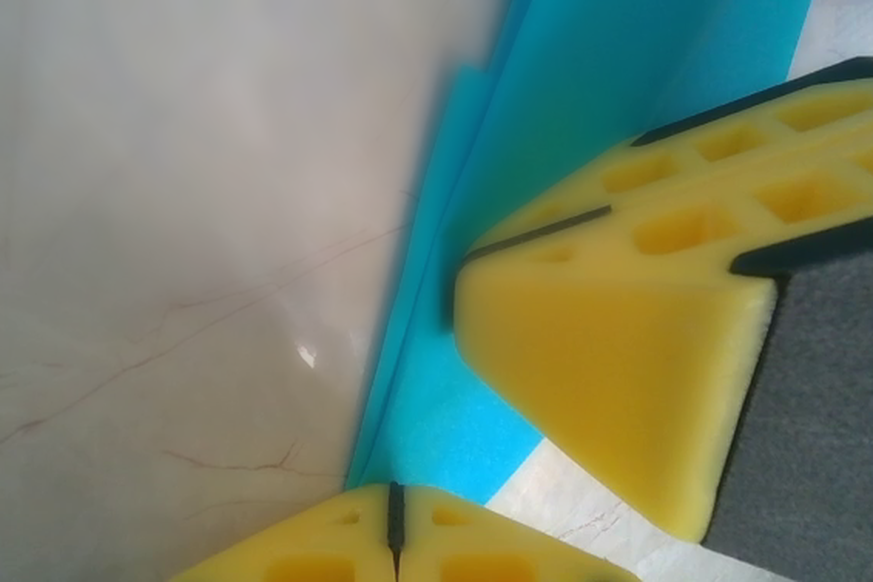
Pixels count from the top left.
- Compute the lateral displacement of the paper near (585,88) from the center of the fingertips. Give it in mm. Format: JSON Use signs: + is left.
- {"left_mm": -29}
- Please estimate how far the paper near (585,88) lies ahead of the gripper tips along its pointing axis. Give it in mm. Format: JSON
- {"answer_mm": 28}
